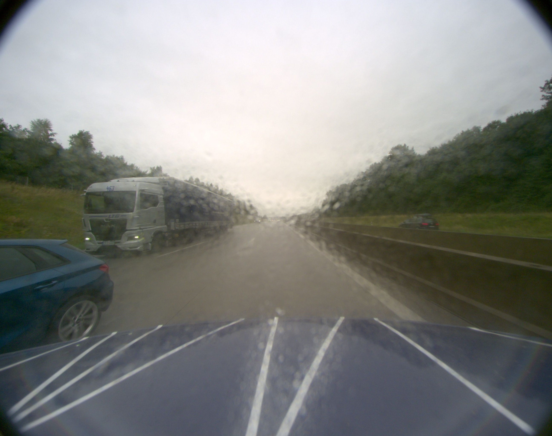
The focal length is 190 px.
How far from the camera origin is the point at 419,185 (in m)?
54.1

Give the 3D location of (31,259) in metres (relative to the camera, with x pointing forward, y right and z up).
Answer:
(2.21, -2.80, -0.45)

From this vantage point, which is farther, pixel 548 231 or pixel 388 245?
pixel 548 231

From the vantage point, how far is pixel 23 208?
16.1 meters

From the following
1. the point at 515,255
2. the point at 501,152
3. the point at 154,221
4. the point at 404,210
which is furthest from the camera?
the point at 404,210

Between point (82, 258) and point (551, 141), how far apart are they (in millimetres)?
61942

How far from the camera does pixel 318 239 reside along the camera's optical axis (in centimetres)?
1284

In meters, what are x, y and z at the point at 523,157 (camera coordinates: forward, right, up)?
(38.56, 49.01, 12.46)

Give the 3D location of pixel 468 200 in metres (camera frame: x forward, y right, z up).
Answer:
(39.15, 38.74, 3.89)

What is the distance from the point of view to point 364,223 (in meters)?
48.5

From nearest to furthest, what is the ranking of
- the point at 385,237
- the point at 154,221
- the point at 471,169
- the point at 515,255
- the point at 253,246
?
the point at 515,255
the point at 154,221
the point at 385,237
the point at 253,246
the point at 471,169

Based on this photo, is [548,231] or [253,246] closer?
[253,246]

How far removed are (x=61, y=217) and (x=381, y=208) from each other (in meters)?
79.5

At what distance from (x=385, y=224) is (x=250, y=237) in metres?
39.3

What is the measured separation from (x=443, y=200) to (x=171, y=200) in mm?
56614

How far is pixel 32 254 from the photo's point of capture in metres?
2.25

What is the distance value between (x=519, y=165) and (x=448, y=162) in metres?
21.4

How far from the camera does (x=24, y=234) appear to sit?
1263cm

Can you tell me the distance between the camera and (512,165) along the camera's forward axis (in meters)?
35.8

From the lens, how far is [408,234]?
334 inches

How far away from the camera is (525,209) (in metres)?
30.2

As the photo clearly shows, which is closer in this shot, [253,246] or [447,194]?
[253,246]

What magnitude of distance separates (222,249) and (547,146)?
183 feet
